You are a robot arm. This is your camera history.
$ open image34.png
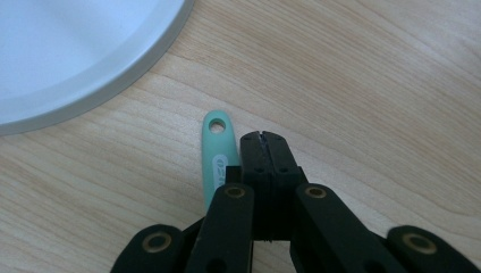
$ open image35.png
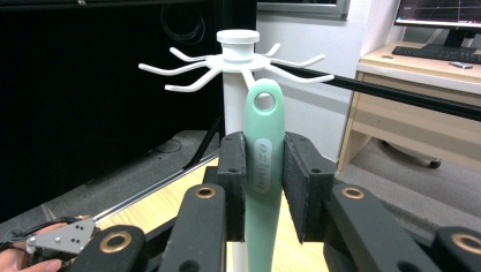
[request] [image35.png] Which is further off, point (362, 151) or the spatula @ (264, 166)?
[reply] point (362, 151)
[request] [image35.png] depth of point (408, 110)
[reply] 1245 millimetres
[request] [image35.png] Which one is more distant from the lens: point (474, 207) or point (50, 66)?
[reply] point (474, 207)
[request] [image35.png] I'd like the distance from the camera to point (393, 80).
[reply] 1211 millimetres
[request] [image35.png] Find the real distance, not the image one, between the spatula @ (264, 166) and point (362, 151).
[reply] 1978 millimetres
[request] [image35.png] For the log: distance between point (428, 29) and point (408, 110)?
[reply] 751 millimetres
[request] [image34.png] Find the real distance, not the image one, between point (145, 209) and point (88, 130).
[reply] 49 millimetres
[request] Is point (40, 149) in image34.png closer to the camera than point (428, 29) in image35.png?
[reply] yes
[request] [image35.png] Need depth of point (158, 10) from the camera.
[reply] 1399 millimetres
